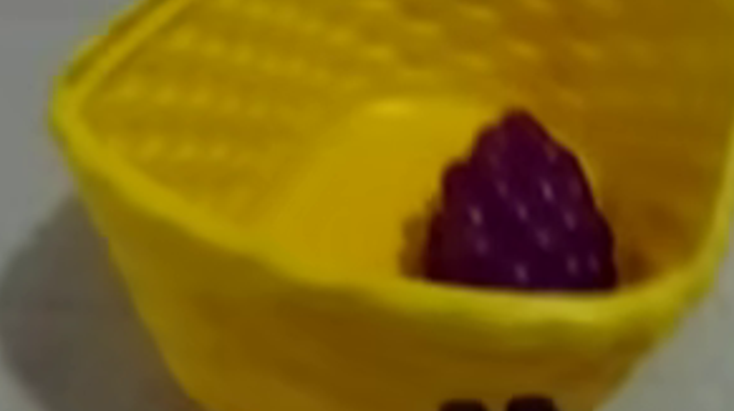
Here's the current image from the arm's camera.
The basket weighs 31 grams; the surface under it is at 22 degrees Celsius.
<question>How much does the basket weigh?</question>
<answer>31 grams</answer>
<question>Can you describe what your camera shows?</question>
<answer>A yellow woven-textured basket sits on a light grey surface with a bumpy dark purple object, resembling a bunch of grapes, inside it.</answer>
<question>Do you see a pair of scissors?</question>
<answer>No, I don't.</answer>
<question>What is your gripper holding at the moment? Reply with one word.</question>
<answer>Nothing</answer>
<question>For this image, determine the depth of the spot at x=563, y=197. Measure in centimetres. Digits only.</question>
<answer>35.5</answer>
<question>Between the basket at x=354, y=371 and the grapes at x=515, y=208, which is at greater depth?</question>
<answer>grapes</answer>
